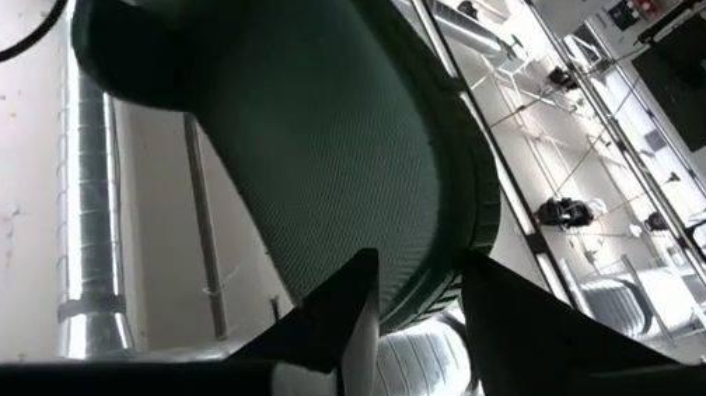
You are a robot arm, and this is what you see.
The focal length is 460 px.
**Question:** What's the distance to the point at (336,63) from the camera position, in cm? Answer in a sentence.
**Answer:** The point at (336,63) has a depth from the camera of 13.7 cm.

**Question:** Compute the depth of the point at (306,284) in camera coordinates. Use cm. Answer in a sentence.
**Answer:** Measured from the camera, the point at (306,284) is 15.2 cm away.

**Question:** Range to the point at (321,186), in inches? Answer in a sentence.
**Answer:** The estimated depth of the point at (321,186) from the camera is 5.8 in.

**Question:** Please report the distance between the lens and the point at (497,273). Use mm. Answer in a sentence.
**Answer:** Relative to the camera, the point at (497,273) sits at a depth of 88 mm.

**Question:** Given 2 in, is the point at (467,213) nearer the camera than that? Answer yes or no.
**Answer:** no

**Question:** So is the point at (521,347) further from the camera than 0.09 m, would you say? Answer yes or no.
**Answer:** no

